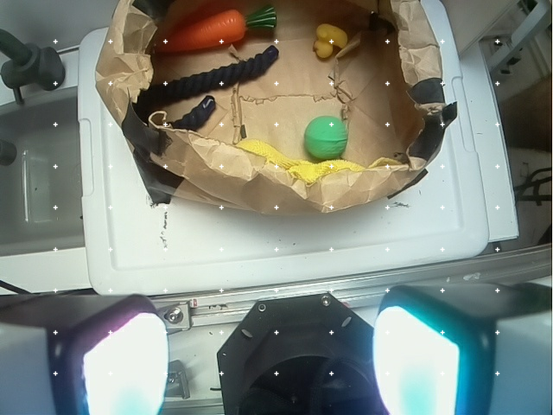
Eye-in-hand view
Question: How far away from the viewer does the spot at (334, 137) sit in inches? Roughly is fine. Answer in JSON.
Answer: {"answer_in": 12}

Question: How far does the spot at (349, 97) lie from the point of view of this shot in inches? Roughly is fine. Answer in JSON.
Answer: {"answer_in": 13}

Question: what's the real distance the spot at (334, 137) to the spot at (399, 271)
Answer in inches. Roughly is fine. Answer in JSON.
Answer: {"answer_in": 8}

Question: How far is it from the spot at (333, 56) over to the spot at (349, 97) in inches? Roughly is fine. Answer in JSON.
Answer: {"answer_in": 2}

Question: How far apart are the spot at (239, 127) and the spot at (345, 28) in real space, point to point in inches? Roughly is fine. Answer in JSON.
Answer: {"answer_in": 7}

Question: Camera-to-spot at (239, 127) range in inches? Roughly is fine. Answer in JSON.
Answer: {"answer_in": 13}

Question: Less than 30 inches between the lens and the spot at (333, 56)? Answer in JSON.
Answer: {"answer": true}

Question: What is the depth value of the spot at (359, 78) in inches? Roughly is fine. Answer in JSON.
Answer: {"answer_in": 13}

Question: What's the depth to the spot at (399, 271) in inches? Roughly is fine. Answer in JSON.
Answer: {"answer_in": 14}

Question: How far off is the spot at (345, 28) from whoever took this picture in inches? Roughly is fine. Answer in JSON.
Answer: {"answer_in": 13}

